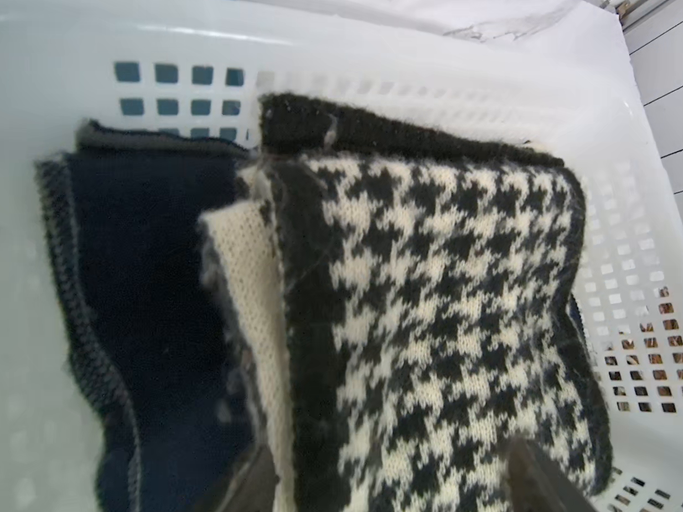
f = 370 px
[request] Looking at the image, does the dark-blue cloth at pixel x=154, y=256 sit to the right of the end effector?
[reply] No
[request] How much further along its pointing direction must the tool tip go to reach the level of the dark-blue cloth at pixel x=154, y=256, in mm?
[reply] About 59 mm
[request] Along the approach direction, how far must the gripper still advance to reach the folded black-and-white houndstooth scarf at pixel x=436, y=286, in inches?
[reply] About 3.0 in
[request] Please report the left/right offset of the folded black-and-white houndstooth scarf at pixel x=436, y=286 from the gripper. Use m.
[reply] Right by 0.029 m
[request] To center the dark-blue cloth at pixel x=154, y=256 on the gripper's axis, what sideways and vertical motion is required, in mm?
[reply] Left by 81 mm, then up by 21 mm
